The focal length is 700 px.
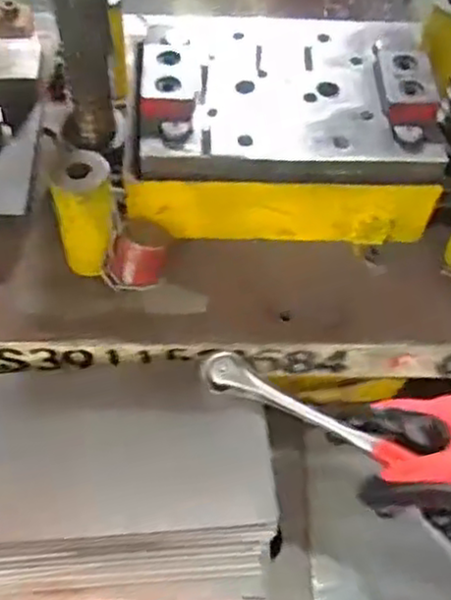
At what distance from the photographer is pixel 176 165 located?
509 mm

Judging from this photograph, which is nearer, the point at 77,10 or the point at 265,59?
the point at 77,10

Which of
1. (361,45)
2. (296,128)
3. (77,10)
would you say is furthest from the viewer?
(361,45)

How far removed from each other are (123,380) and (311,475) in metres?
0.188

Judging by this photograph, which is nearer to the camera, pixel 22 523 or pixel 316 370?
pixel 22 523

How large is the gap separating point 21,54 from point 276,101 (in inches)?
9.17

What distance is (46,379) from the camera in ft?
1.701

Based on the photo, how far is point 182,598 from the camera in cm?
52.7

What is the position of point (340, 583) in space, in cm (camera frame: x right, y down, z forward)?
(9.2, 22.6, 55.5)

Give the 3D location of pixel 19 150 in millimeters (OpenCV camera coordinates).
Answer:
(-172, -124, 583)

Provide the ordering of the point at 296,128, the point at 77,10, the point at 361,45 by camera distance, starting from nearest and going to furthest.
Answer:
1. the point at 77,10
2. the point at 296,128
3. the point at 361,45

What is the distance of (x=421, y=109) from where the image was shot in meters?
0.535

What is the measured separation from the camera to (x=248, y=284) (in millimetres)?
561

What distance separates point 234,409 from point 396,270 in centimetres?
20.0

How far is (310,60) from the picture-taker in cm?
57.1

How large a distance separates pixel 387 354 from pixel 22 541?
30.1 cm

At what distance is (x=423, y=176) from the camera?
0.521 meters

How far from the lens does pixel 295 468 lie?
0.599 m

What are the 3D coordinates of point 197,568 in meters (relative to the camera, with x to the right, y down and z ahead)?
(-0.021, 0.202, 0.521)

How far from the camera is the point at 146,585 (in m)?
0.525

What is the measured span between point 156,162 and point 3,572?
321 mm

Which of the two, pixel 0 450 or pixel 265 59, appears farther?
pixel 265 59

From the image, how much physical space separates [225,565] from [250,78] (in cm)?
37.4
